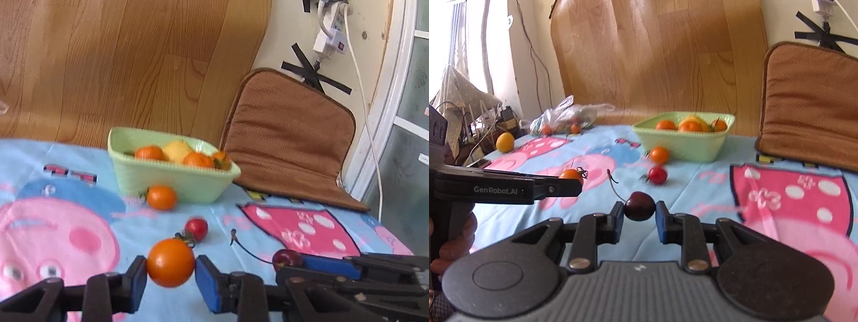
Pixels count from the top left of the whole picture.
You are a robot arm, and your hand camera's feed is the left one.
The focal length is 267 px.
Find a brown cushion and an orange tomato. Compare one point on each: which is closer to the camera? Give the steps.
Brown cushion: pixel (290, 140), depth: about 56.1 cm
Orange tomato: pixel (170, 267), depth: about 14.4 cm
Comparison: 14.4 < 56.1
Closer to the camera: orange tomato
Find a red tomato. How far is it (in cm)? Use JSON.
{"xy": [196, 228], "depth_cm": 26.3}
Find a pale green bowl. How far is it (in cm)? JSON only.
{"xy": [168, 179], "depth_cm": 31.1}
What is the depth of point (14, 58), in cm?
38.8
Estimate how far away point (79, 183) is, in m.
0.32
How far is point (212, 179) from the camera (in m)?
0.32
